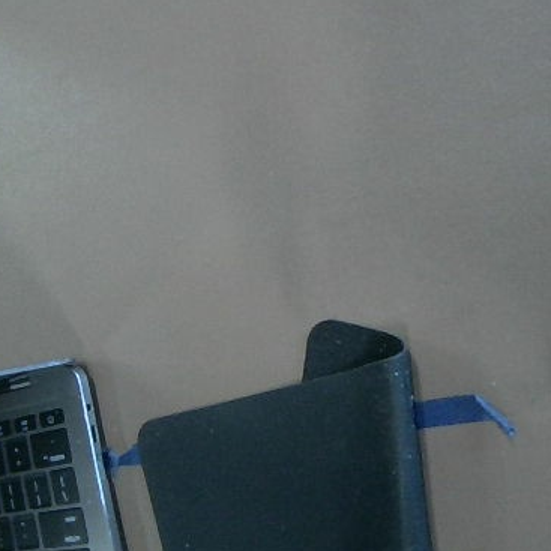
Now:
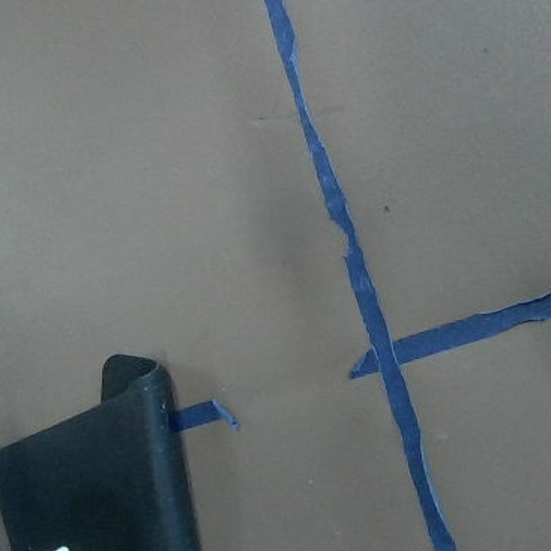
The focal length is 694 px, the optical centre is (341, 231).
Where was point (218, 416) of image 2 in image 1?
[482, 417]
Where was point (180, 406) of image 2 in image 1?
[424, 396]
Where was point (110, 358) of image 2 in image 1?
[320, 323]
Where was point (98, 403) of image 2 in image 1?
[299, 379]
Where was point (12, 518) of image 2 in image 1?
[166, 507]
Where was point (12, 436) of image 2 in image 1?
[171, 405]
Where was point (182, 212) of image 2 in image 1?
[446, 139]
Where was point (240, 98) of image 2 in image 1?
out of view
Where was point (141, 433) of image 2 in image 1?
[377, 429]
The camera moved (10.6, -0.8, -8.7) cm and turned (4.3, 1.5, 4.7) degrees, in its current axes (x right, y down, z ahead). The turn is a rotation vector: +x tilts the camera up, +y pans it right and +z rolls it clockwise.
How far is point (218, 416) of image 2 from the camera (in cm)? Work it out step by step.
In image 1: (482, 417)
Lens distortion: small
With the camera's turn undone = (482, 417) rotated by (-4.3, -1.5, -4.7) degrees = (483, 461)
Shift in x = 483 − 218 = 265 px
Pixels from centre = 483 − 341 = 142 px
Depth = (focal length × move right − pixels from centre × move ahead) ÷ shift = (694 × 10.6 − 142 × (-8.7)) ÷ 265 = (7356.4 − (-1235.4)) ÷ 265 = 8591.8 ÷ 265 = 32.4 cm
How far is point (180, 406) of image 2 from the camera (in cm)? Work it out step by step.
In image 1: (424, 396)
Lens distortion: small
With the camera's turn undone = (424, 396) rotated by (-4.3, -1.5, -4.7) degrees = (423, 445)
Shift in x = 423 − 180 = 243 px
Pixels from centre = 423 − 341 = 82 px
Depth = (focal length × move right − pixels from centre × move ahead) ÷ shift = (694 × 10.6 − 82 × (-8.7)) ÷ 243 = (7356.4 − (-713.4)) ÷ 243 = 8069.8 ÷ 243 = 33.2 cm
